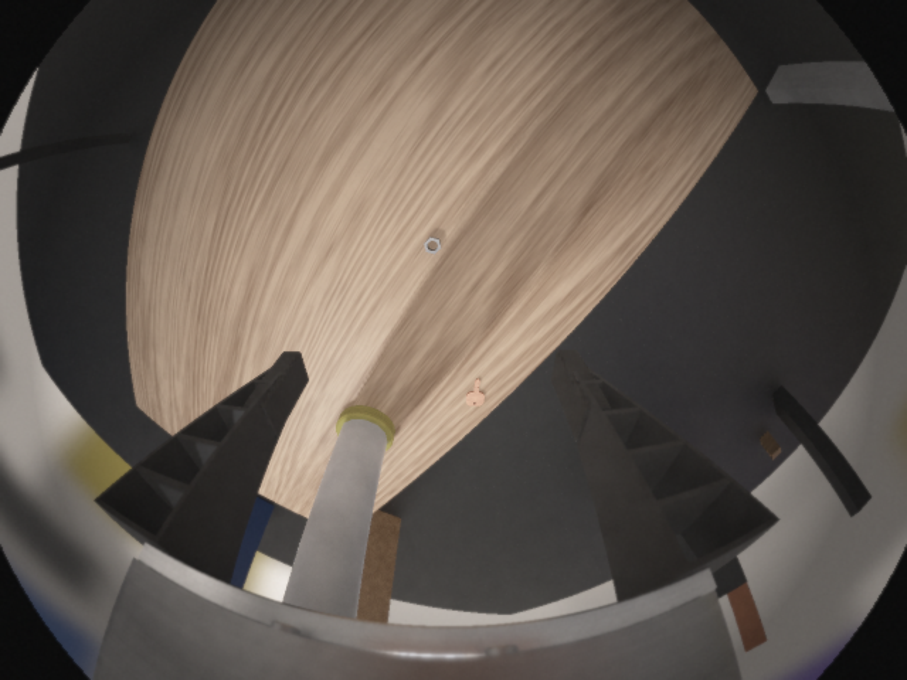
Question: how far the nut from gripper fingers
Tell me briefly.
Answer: 22.2 cm away.

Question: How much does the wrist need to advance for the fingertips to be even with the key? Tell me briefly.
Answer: That'd be 22.0 cm.

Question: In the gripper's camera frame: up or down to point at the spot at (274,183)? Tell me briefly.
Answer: That's a move up.

